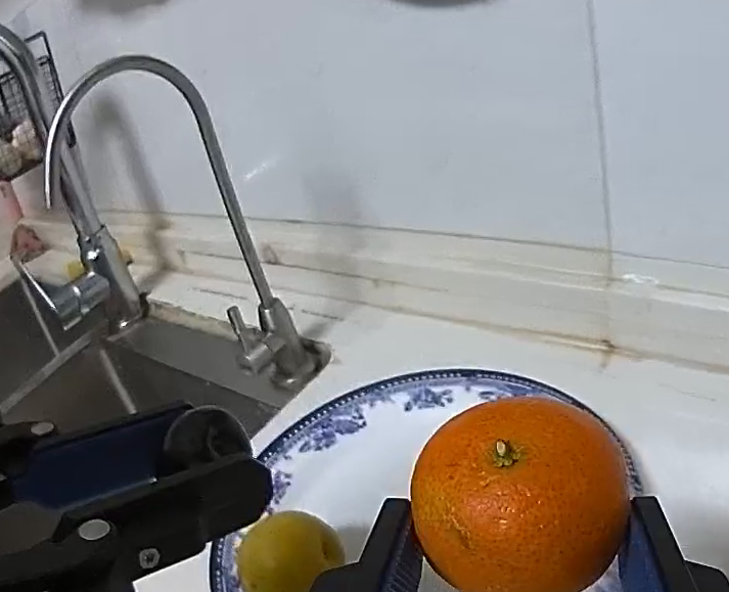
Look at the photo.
- Quick one: depth of the spot at <653, 28>? A rough figure will do.
- Roughly 27cm from the viewpoint.
- Given 50cm, is the yellow-green fruit @ <285, 556> nearer the camera than that? True or false?
- true
- Distance between the spot at <503, 473> and the yellow-green fruit @ <285, 556> please
A rough figure will do.
- It comes to 19cm.
